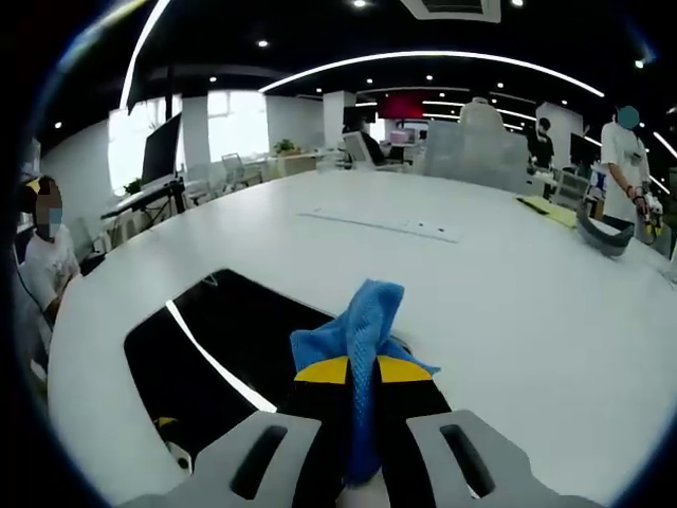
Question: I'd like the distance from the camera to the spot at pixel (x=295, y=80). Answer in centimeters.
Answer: around 396.2 cm

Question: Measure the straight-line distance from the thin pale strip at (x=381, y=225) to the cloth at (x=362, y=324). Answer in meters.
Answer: around 0.243 m

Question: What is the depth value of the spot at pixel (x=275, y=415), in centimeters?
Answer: around 5.6 cm

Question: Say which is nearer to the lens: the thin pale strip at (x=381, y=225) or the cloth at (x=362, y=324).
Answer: the cloth

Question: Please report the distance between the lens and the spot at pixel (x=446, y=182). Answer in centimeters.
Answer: around 73.1 cm

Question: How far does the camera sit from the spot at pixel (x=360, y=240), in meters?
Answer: around 0.299 m

